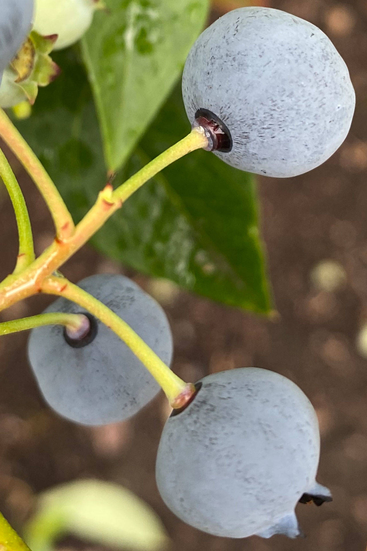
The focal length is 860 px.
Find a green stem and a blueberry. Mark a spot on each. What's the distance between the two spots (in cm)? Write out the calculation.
Green stem: pixel (126, 335), depth ≈ 7.3 cm
Blueberry: pixel (240, 455), depth ≈ 7.0 cm
Offset in the image plane ≈ 1.3 cm
Depth offset = 7.3 − 7.0 = 0.3 cm
Distance = √(offset in the image plane² + depth offset²) = √(1.3² + 0.3²) = 1.3 cm
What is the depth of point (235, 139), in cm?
7.1
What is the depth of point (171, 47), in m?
0.097
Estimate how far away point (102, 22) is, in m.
0.098
